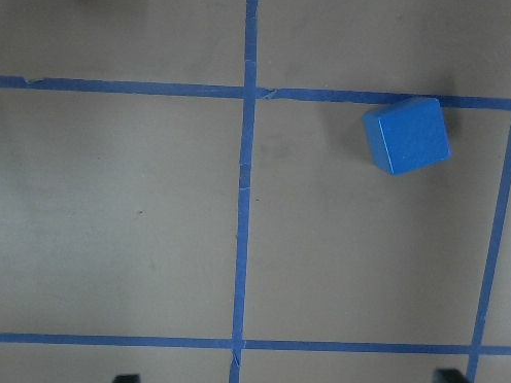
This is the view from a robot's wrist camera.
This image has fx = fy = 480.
How far should the jaws open to grab the blue block? Give it in metres.
=> 0.061 meters.
Where along the depth axis is the blue block, counting from the camera? Give it in metres.
=> 0.374 meters.
